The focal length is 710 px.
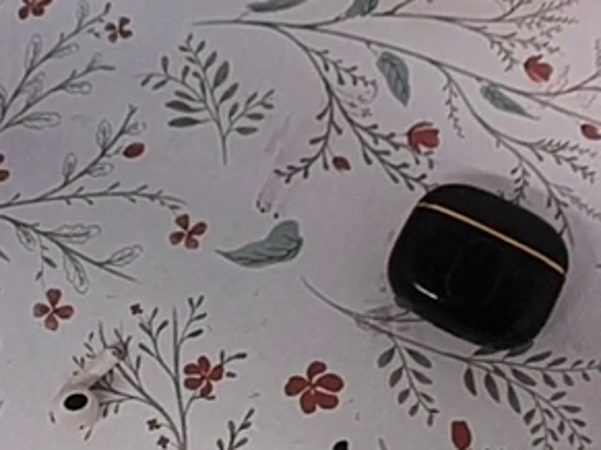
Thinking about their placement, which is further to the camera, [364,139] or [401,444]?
[364,139]

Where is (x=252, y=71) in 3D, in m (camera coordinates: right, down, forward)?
(-0.018, -0.057, 0.258)

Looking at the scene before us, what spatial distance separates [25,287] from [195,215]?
0.218ft

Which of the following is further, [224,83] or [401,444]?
[224,83]

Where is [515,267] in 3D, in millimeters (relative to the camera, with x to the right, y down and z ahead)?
(64, 13, 203)

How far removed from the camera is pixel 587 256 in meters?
0.225

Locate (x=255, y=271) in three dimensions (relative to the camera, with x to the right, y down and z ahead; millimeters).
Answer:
(-15, 15, 233)

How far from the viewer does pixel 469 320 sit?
206 millimetres

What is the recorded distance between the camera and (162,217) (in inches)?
9.51

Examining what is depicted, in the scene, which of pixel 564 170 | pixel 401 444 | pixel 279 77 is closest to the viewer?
pixel 401 444

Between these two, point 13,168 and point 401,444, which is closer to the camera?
point 401,444

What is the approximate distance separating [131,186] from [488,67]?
138mm

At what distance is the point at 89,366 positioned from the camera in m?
0.224

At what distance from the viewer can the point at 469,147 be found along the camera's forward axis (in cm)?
24.1

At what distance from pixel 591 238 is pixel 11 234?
0.205 m

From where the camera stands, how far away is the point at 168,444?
0.216 m

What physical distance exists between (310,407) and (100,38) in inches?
6.49

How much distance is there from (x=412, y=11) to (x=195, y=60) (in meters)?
0.086

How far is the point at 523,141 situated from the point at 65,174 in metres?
0.166

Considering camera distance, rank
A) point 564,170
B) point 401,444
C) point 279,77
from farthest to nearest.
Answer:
point 279,77, point 564,170, point 401,444

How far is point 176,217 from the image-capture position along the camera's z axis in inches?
9.49

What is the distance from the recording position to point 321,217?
0.237 m

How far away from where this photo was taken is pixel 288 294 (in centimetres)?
22.9
